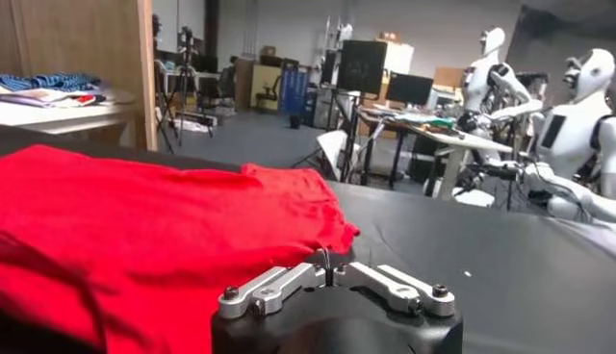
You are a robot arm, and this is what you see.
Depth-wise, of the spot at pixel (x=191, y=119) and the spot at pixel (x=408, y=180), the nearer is the spot at pixel (x=408, y=180).
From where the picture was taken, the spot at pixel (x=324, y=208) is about 0.43 metres away.
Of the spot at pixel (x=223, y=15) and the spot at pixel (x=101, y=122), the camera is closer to the spot at pixel (x=101, y=122).
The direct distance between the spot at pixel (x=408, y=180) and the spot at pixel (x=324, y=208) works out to 3.37 metres.
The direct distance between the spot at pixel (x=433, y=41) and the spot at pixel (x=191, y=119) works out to 5.44 metres.
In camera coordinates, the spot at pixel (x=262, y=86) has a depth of 7.33 metres.
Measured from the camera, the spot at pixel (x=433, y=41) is 6.96 metres away.
